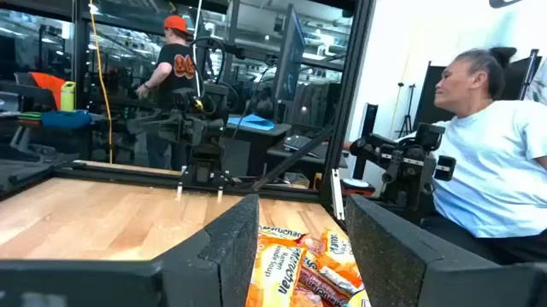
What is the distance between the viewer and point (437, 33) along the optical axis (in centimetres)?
287.5

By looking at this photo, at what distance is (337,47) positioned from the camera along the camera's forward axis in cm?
385.3

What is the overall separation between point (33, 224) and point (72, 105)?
2132 mm

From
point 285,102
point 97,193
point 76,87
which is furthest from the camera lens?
point 76,87

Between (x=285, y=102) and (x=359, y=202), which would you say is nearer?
(x=359, y=202)

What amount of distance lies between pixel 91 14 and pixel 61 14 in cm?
28.6

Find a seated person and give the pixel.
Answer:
[491,162]

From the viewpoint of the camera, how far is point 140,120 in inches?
22.66

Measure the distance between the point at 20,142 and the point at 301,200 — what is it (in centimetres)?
326.0

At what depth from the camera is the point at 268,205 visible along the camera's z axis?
2.502 feet

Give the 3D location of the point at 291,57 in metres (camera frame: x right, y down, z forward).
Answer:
(0.076, -0.472, 1.316)

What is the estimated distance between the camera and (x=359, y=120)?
3.130m

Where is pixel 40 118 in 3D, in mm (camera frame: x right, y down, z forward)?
(-1498, -239, 1742)

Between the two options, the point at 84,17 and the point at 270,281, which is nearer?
the point at 270,281

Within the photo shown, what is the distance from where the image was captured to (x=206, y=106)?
659 millimetres

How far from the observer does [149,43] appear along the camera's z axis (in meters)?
3.388

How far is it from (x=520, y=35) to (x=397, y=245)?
3.164 m

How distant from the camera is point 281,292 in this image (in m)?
0.316
